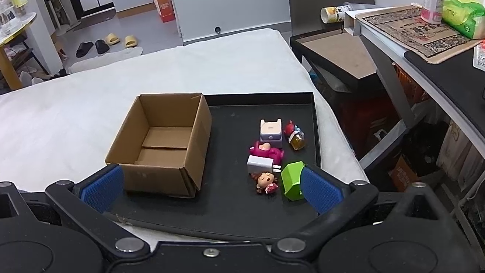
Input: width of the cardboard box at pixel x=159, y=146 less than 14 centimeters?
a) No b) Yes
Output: a) No
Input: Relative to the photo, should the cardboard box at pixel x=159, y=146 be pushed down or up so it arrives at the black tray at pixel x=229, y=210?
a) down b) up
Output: a) down
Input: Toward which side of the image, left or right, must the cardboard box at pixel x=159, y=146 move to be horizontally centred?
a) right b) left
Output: a) right
